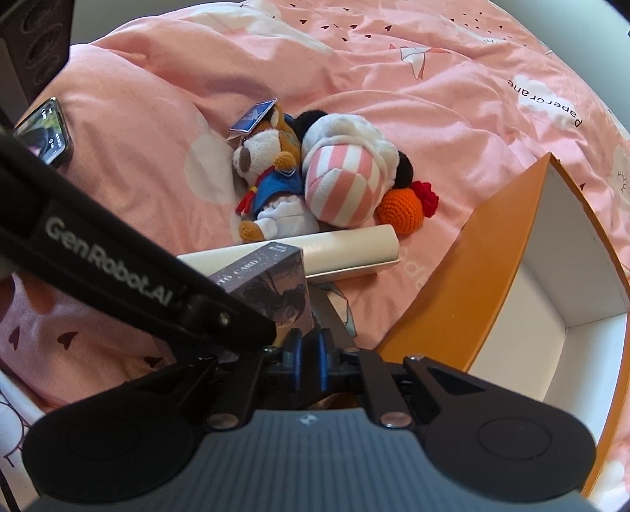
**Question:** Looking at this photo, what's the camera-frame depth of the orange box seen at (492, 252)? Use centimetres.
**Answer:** 16.0 centimetres

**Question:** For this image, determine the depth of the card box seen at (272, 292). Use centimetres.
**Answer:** 13.4 centimetres

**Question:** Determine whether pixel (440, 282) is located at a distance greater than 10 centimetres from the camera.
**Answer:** Yes

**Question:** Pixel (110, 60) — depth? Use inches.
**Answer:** 6.7 inches

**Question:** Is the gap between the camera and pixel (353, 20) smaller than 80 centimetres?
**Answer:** Yes

